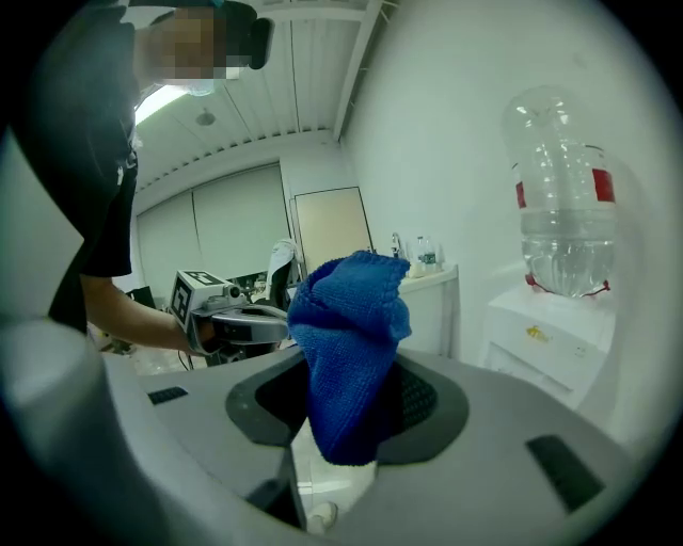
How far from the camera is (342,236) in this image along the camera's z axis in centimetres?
225.8

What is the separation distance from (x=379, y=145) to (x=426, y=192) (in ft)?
2.579

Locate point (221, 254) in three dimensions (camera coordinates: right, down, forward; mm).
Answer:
(-2059, -246, 2329)

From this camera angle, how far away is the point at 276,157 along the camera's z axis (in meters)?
2.108

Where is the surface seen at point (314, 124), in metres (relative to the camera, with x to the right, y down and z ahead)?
(-0.450, -2.237, 1.963)

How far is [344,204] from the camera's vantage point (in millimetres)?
2224

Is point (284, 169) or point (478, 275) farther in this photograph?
point (284, 169)

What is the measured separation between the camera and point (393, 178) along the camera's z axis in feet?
3.945

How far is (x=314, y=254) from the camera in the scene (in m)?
2.274

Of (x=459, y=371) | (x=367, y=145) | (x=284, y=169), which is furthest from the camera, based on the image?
(x=284, y=169)

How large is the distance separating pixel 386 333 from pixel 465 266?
85.7cm

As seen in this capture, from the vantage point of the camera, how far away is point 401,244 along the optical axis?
129.5 centimetres

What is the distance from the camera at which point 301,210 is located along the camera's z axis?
220.6cm

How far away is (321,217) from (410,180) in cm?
146.5

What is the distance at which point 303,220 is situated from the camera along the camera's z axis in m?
2.218

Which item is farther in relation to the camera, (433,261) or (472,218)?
(433,261)

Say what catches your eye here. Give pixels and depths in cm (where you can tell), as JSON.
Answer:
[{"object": "bunched blue microfibre cloth", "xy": [351, 331], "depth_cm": 8.1}, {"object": "clear plastic bottle", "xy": [560, 203]}]

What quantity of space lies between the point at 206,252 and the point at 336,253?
225.7 centimetres
